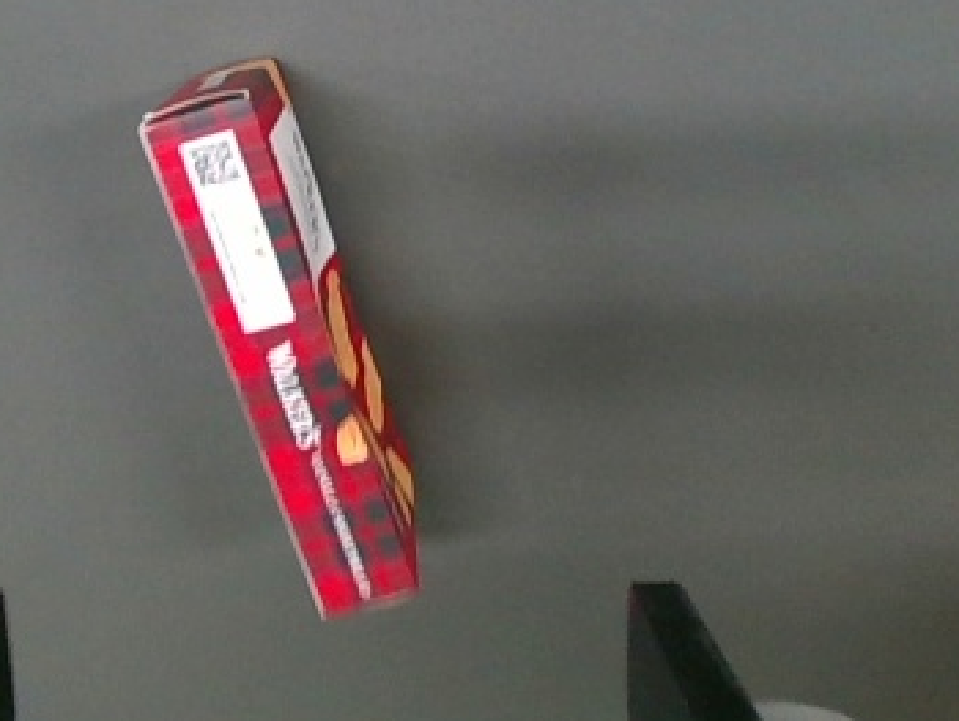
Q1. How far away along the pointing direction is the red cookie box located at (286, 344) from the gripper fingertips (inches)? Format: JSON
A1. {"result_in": 9.4}

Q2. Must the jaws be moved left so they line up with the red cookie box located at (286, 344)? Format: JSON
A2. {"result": true}

